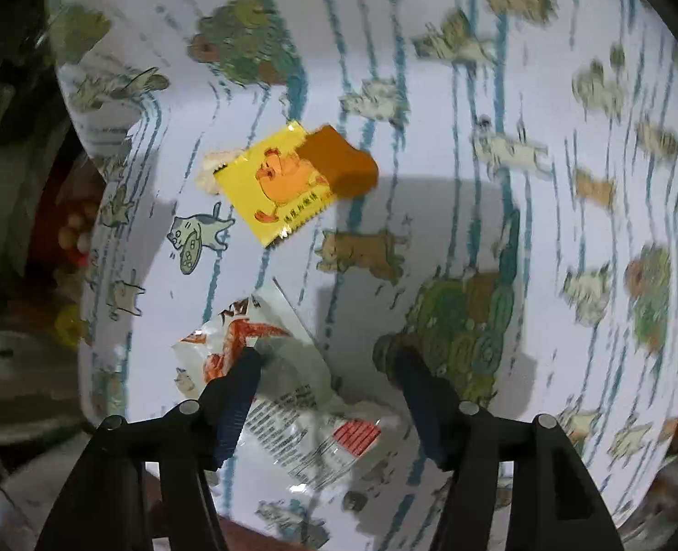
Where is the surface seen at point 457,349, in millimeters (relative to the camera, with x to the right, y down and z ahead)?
(45, 27, 97)

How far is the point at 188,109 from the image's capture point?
141mm

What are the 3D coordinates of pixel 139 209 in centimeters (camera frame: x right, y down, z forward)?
(-12.2, -4.1, 13.7)

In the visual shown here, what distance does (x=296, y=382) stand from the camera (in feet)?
0.349

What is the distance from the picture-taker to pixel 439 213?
0.343ft

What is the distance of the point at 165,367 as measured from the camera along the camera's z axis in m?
0.120

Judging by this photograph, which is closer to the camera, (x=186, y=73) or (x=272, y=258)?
(x=272, y=258)

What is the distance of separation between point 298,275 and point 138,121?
186 millimetres

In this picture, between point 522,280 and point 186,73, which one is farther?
point 186,73

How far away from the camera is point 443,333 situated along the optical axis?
9.9cm

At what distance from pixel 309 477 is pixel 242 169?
14.5 centimetres

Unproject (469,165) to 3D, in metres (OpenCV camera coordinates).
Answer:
(0.056, -0.047, 0.104)

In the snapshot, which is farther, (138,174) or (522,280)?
(138,174)

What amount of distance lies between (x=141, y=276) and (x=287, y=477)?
13.0 cm

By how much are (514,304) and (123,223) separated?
21.5 centimetres

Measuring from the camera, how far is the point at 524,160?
0.099 meters

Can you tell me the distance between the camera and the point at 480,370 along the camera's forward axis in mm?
94

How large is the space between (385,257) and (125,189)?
0.567 ft

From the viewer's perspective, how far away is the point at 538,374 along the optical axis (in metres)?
0.087

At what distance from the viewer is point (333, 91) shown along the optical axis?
121 millimetres
